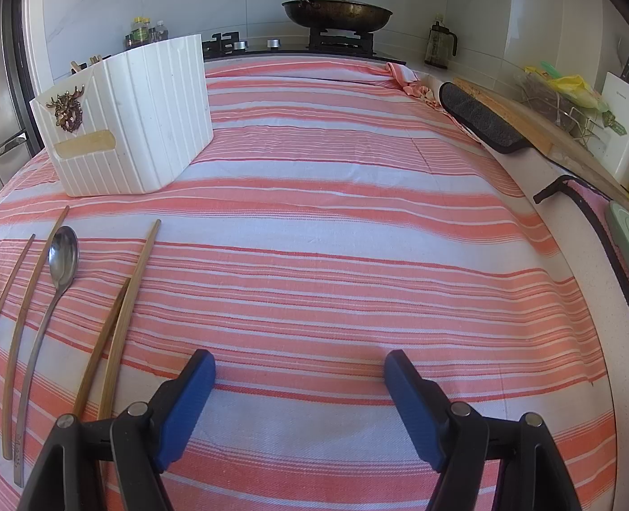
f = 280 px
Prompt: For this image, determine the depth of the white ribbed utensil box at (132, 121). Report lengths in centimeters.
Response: 15.3 cm

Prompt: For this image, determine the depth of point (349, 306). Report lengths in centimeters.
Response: 13.6 cm

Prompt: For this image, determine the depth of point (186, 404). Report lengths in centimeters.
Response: 7.4 cm

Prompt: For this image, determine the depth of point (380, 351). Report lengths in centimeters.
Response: 12.0 cm

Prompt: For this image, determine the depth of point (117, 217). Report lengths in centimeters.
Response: 17.8 cm

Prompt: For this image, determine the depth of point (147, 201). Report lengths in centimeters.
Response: 19.0 cm

